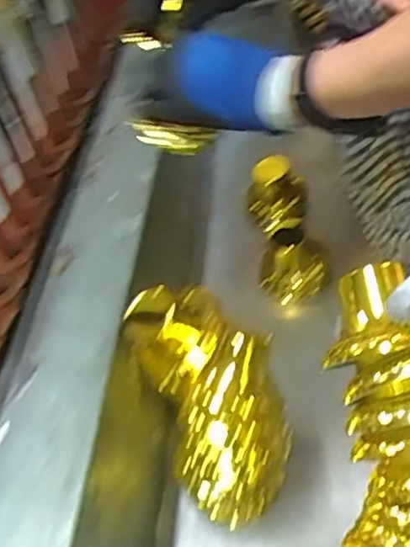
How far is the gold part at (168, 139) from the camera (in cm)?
64.0
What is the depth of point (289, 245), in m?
0.823
